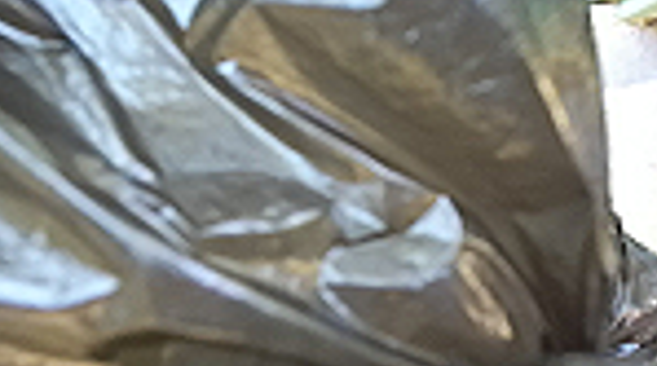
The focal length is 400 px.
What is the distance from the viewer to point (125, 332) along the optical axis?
0.11m

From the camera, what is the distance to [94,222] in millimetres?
111

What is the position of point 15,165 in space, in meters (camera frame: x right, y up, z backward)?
(-0.086, 0.005, -0.108)

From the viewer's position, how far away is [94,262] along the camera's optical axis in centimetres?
10.9

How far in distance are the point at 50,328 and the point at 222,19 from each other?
0.11 meters

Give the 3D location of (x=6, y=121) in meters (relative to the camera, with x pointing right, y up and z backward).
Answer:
(-0.092, 0.018, -0.113)

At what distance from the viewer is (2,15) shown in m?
0.13

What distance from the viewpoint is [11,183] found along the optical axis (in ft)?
0.35

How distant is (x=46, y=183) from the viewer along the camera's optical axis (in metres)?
0.11

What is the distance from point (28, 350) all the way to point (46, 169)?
0.05 m

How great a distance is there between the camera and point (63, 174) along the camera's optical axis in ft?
0.37

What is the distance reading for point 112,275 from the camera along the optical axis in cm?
10.9
